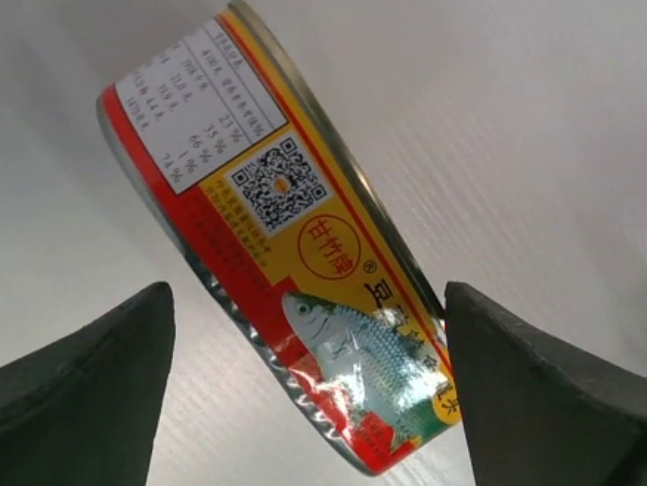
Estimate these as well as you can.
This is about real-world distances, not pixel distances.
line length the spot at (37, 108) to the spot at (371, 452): 0.14m
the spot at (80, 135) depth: 0.18m
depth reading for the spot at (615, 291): 0.25m
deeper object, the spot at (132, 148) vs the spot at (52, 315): The spot at (52, 315)
